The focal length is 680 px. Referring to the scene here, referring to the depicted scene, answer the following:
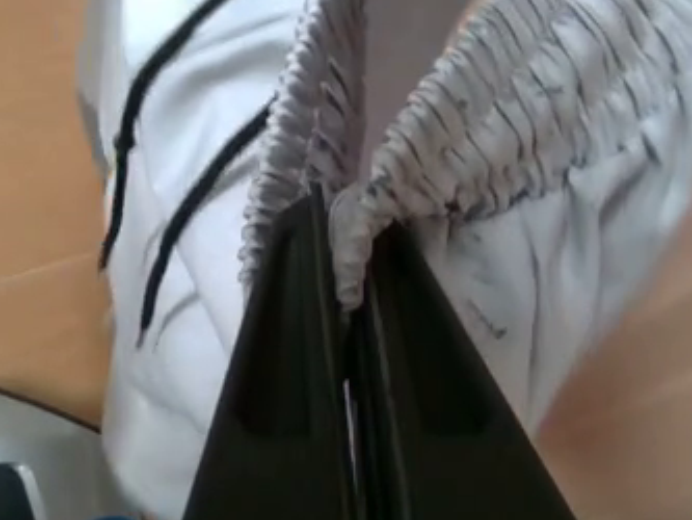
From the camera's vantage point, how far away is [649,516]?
0.859 meters

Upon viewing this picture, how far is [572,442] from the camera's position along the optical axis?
927mm

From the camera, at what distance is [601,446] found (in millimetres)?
882

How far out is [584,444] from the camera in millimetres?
905

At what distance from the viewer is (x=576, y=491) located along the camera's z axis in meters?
0.958

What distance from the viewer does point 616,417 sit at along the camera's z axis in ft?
2.769
